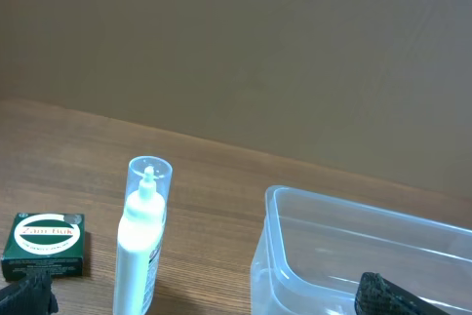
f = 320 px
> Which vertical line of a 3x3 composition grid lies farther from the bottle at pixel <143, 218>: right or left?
right
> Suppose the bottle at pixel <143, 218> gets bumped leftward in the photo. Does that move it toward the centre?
no
